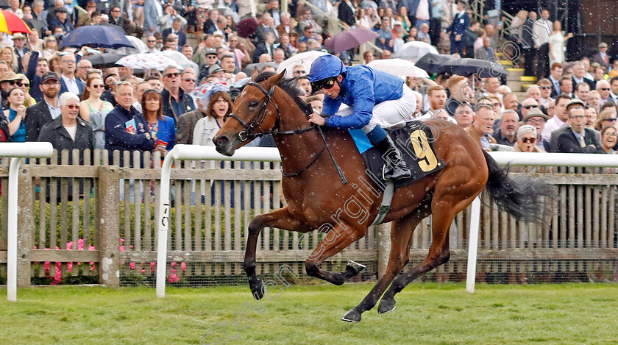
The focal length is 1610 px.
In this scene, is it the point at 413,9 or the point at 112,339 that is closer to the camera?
the point at 112,339

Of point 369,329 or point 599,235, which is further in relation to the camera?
point 599,235

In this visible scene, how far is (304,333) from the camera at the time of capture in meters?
9.62

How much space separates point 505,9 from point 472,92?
45.0ft

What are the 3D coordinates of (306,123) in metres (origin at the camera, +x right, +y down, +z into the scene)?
(-0.02, -0.30, 10.01)

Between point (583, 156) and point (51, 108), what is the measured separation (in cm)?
479

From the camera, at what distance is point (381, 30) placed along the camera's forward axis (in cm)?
2747

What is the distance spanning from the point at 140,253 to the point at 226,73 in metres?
6.96

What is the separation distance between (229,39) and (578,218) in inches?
378

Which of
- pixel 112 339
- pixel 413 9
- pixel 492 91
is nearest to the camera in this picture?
pixel 112 339

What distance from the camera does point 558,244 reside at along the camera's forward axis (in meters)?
14.3

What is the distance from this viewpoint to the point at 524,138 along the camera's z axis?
48.4 feet

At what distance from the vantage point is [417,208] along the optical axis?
441 inches

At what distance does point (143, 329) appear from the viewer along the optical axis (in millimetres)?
9305

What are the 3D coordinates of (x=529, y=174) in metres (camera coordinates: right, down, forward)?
(1.87, 0.02, 13.66)

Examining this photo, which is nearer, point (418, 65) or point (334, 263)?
point (334, 263)

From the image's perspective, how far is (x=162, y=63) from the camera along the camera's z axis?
61.8 ft

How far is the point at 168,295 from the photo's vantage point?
1173cm

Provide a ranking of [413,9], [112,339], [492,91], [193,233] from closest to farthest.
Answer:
[112,339] → [193,233] → [492,91] → [413,9]

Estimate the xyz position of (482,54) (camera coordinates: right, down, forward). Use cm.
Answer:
(267, -183, 2477)

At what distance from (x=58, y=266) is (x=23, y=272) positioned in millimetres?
404

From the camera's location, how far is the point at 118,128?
13.5 metres

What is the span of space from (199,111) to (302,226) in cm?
458
